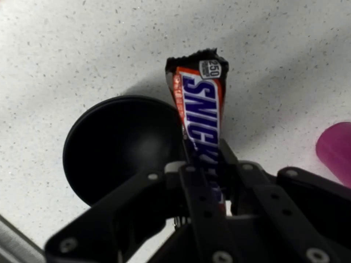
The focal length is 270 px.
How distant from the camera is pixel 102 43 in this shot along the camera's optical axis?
246 millimetres

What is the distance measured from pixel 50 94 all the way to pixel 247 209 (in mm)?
223

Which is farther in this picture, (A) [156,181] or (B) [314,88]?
(B) [314,88]

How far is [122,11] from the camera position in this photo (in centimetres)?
23.8

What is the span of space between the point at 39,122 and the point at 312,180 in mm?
251

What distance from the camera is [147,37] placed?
251 millimetres

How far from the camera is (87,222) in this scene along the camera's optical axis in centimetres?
9.1

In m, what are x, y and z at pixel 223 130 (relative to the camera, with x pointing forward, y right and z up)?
(0.305, 0.054, 0.001)

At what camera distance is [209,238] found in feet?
0.255

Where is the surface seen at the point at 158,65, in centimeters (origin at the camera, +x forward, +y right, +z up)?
(26.4, -1.7, 6.6)

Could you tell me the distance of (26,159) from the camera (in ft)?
0.924

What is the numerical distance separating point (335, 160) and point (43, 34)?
32.3 centimetres

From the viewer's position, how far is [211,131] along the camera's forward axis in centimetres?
14.9

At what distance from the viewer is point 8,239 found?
1.056 ft

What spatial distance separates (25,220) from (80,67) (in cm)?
20.4

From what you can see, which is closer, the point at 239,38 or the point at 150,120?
the point at 150,120

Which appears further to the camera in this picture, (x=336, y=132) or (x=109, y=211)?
(x=336, y=132)
